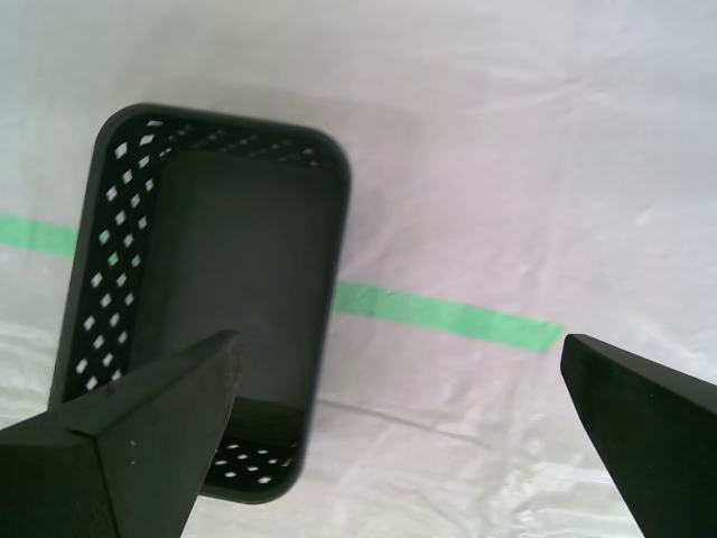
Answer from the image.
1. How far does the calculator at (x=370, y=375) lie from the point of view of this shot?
I can't answer that: there isn't a calculator in the photo.
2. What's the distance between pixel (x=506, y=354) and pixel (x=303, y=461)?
about 13.9 cm
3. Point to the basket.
(x=108, y=247)
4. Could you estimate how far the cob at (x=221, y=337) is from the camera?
I can't see the cob here.
